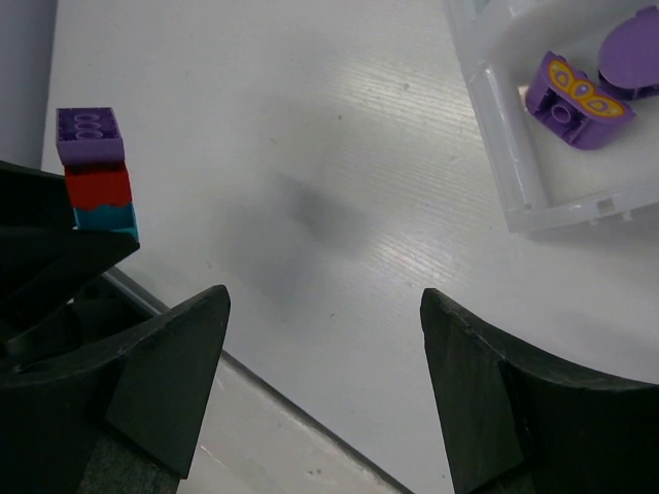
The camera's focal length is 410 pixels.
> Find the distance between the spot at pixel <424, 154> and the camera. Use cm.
31.9 cm.
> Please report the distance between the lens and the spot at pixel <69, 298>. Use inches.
9.6 in.
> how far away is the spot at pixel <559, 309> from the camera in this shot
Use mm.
282 mm.
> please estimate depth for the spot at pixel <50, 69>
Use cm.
62.2 cm.
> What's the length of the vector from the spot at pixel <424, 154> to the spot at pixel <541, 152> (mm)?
84 mm.
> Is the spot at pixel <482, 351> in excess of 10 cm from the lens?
No.
